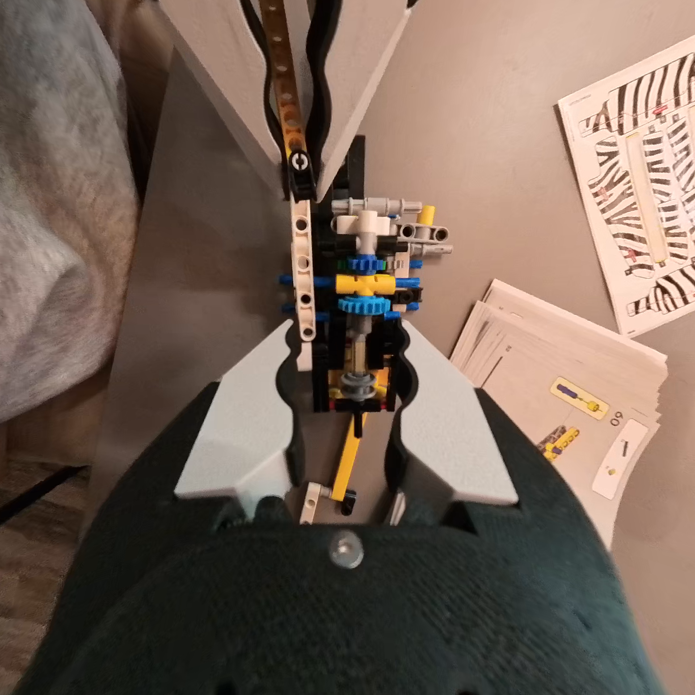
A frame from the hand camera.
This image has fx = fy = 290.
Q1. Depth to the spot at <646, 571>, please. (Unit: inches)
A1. approx. 8.4in

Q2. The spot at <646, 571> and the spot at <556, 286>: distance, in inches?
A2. approx. 8.9in

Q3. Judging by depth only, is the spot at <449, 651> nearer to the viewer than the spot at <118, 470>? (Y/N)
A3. Y

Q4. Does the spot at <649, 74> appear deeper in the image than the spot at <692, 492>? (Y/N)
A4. N

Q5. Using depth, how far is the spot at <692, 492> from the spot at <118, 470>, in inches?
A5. approx. 15.4in

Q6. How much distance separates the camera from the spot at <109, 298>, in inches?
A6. approx. 7.0in

